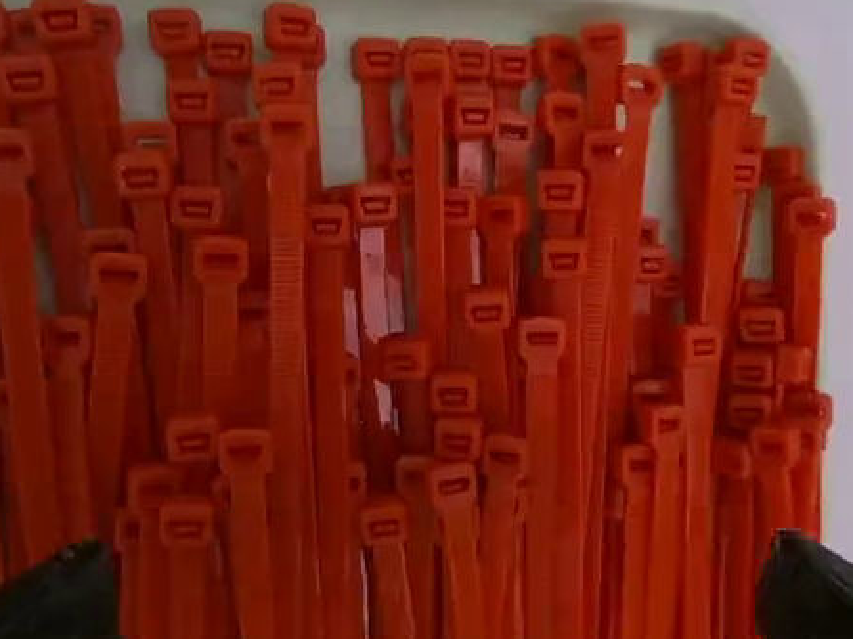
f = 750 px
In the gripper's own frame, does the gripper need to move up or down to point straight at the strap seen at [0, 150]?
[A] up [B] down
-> A
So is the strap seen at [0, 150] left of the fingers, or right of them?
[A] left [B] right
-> A
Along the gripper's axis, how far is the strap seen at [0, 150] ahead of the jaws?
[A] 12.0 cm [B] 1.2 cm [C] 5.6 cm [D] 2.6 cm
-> C
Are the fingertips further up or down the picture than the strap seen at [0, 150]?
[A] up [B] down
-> B
